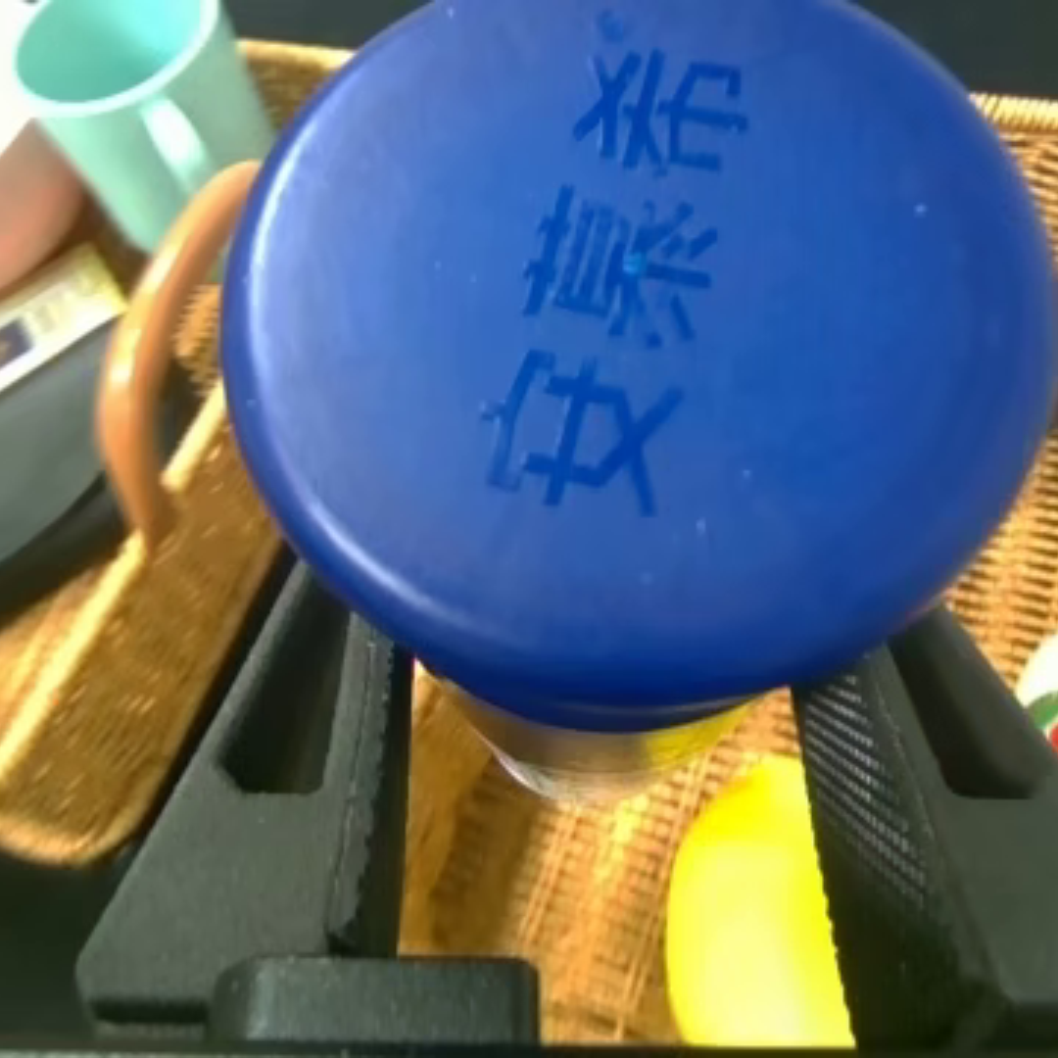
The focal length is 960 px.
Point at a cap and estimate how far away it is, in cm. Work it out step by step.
Location: (642, 295)
Endpoints: (224, 364), (1056, 364)
Size in pixels = 1056 - 224 = 832 px
Real size ≈ 5.5 cm
Depth = focal length * real size / size in pixels = 960 * 5.5 / 832 = 6.3 cm
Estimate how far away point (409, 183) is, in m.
0.066
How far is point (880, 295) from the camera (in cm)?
6.2
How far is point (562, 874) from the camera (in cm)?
27.2
